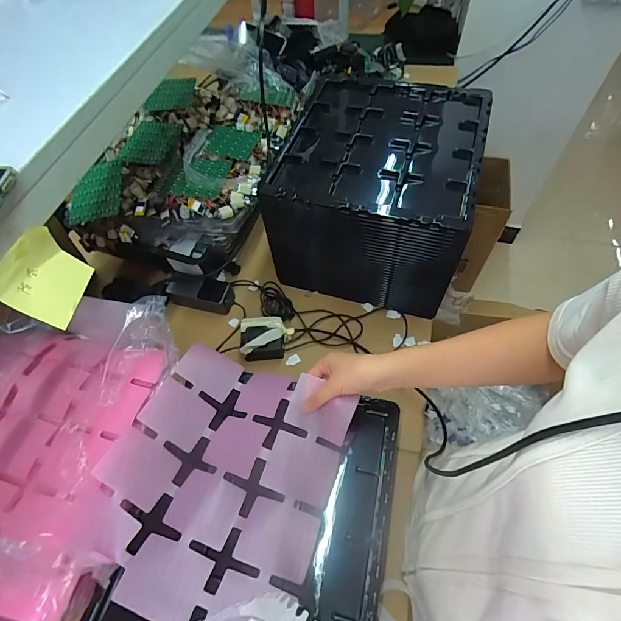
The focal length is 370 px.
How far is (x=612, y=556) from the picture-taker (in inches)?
7.56

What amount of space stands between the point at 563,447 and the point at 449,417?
0.879 m

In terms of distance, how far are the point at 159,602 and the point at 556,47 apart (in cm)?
144.9

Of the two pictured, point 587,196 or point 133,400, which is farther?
point 587,196

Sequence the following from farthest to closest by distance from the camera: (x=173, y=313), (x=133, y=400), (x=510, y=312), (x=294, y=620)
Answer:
(x=510, y=312), (x=173, y=313), (x=133, y=400), (x=294, y=620)

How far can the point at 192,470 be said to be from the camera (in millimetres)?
502

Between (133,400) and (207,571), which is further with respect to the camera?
(133,400)

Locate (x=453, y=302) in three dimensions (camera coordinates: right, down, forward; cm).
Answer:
(42.5, -2.4, 109.3)

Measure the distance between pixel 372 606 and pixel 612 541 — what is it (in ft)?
1.109

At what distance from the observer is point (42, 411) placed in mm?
519

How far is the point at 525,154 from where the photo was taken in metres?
1.298

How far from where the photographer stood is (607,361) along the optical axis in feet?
0.768

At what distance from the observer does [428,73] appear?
3.915 ft

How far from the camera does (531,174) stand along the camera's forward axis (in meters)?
1.390

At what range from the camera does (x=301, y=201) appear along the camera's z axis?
57.7 centimetres

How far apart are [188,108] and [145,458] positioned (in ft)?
2.366

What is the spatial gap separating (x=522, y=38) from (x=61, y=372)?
4.518 ft

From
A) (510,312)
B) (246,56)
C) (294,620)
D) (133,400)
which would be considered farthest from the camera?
(510,312)

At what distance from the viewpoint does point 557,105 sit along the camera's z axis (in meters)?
1.149

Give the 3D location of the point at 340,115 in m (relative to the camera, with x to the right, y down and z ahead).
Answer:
(0.055, -0.366, 0.692)

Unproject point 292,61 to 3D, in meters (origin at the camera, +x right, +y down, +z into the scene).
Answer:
(-0.052, -0.716, 1.061)

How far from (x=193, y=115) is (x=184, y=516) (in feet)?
2.545

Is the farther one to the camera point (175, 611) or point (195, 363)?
point (195, 363)
